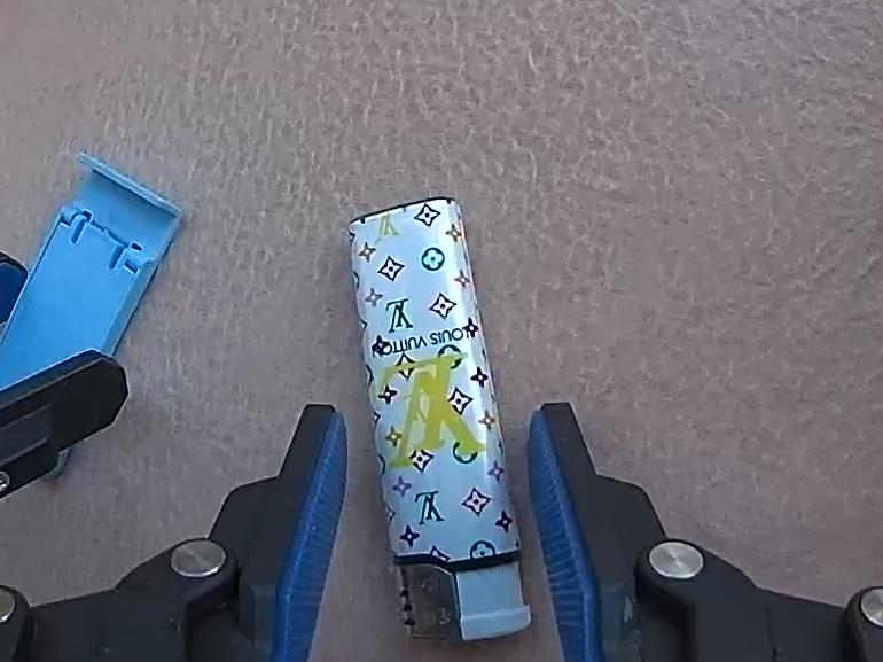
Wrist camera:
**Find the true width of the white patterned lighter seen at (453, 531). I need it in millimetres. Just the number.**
23

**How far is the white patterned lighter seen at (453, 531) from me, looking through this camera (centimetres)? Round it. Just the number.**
12

